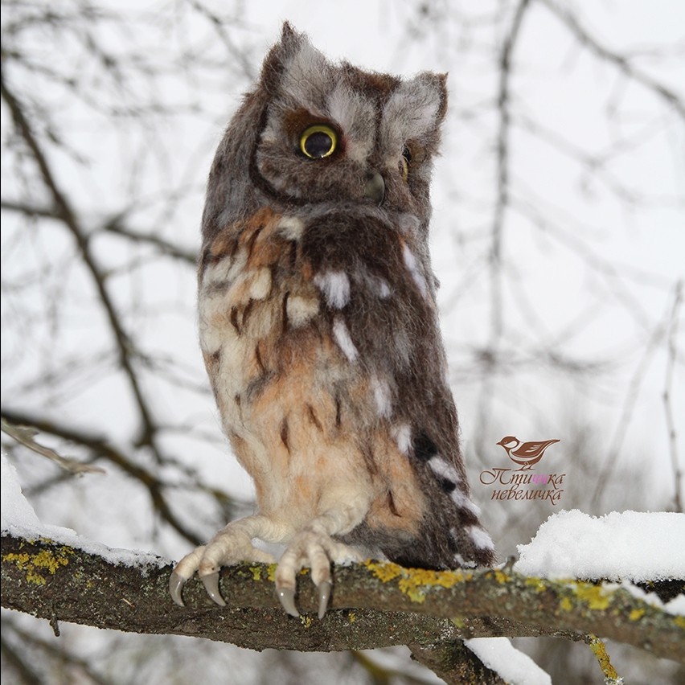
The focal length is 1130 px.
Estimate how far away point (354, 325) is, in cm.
40.4
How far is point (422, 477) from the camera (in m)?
0.403
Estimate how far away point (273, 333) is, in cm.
40.7
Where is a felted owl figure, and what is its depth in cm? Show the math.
Position in the image: (330, 329)
Endpoints: (302, 35), (322, 614)
Size in the image = √((322 − 302)² + (614 − 35)²) = 579 px
Actual size ≈ 21.0 cm
Depth = focal length × actual size ÷ size in the image = 1130 × 21.0 ÷ 579 = 41.0 cm
